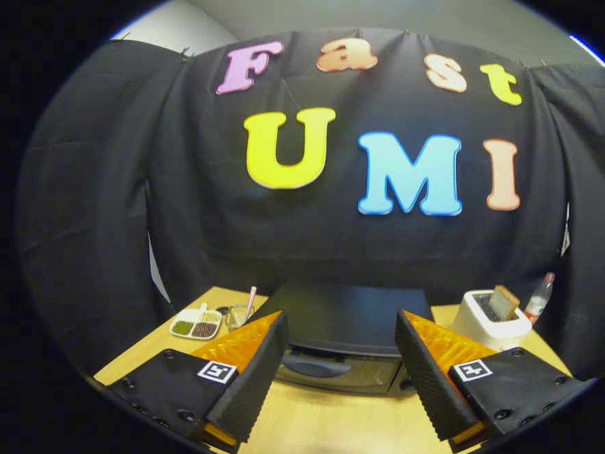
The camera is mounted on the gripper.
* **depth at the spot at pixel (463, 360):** 59 millimetres
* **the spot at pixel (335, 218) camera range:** 691 millimetres
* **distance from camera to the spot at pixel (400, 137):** 610 millimetres
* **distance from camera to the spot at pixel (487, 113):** 502 millimetres
